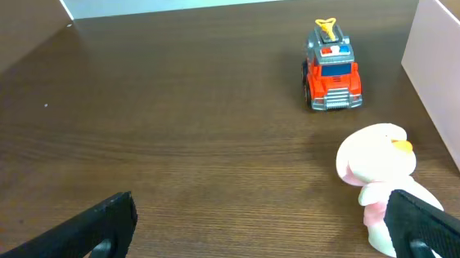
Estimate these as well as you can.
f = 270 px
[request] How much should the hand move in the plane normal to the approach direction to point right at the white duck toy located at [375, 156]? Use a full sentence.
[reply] The sideways and vertical offset from the gripper's axis to the white duck toy located at [375, 156] is 9.1 centimetres right and 5.5 centimetres down.
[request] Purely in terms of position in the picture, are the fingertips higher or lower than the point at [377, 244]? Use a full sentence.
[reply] The fingertips are higher in the picture.
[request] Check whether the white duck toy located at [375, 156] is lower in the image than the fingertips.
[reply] No.
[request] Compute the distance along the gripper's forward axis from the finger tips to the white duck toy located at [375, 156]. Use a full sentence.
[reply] The axial distance from the jaws to the white duck toy located at [375, 156] is 10.6 centimetres.
